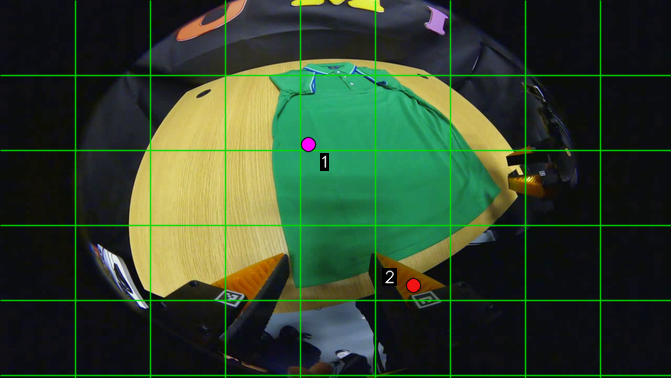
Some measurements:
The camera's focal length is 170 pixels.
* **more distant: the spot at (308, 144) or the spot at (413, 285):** the spot at (308, 144)
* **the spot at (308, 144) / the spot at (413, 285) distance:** 236 millimetres
